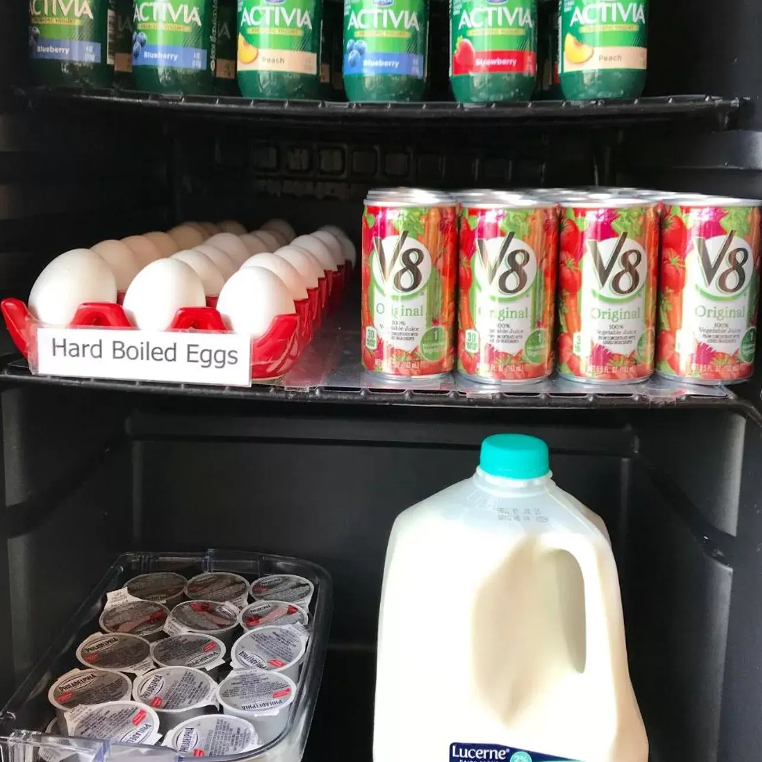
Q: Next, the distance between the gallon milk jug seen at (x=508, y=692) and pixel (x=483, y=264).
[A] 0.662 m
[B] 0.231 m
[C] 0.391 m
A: B
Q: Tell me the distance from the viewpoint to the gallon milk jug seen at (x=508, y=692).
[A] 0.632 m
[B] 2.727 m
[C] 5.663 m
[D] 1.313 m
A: A
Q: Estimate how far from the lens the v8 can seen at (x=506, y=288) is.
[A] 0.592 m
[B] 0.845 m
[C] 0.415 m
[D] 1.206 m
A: A
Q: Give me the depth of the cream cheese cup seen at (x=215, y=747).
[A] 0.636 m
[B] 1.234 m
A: A
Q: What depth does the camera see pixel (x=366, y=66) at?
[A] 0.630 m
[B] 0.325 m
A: A
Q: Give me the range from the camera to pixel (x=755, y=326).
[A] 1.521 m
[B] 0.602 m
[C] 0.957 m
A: B
